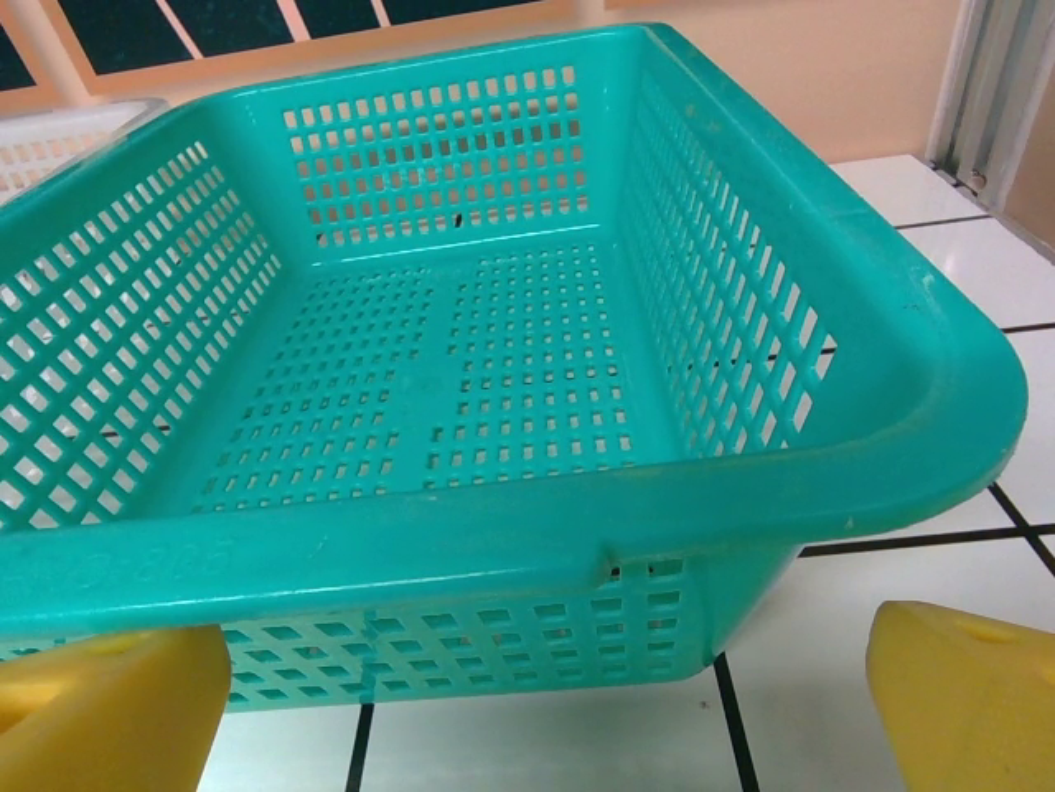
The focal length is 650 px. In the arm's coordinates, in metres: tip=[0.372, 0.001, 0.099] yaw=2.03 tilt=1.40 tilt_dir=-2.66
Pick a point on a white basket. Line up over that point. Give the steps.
White basket: at (42, 141)
Spot straight below the gripper: (541, 643)
Offset right in the image ~ -0.286 m
Offset up in the image ~ 0.341 m
Image right, in the arm's axes = (cos(yaw), sin(yaw)) = (cos(2.03), sin(2.03)) = (-0.443, 0.896)
Image up, in the arm's axes = (-sin(yaw), cos(yaw)) = (-0.896, -0.443)
Move = offset right * image right + offset up * image up = -0.286 * (-0.443, 0.896) + 0.341 * (-0.896, -0.443) = (-0.179, -0.407) m
New position = tip + move = (0.372, 0.001) + (-0.179, -0.407) = (0.193, -0.406) m
Distance to move = sqrt((-0.179)**2 + (-0.407)**2) = 0.445 m
Lined up to begin with (within 0.02 m)? 0.445 >= 0.02, so no
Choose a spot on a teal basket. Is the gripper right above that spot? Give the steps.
Teal basket: at (459, 372)
Spot straight below the gripper: (541, 643)
Offset right in the image ~ -0.045 m
Offset up in the image ~ 0.192 m
Image right, in the arm's axes = (cos(yaw), sin(yaw)) = (cos(2.03), sin(2.03)) = (-0.443, 0.896)
Image up, in the arm's axes = (-sin(yaw), cos(yaw)) = (-0.896, -0.443)
Move = offset right * image right + offset up * image up = -0.045 * (-0.443, 0.896) + 0.192 * (-0.896, -0.443) = (-0.152, -0.125) m
New position = tip + move = (0.372, 0.001) + (-0.152, -0.125) = (0.220, -0.124) m
Distance to move = sqrt((-0.152)**2 + (-0.125)**2) = 0.197 m
Lined up (within 0.02 m)? 0.197 >= 0.02, so no
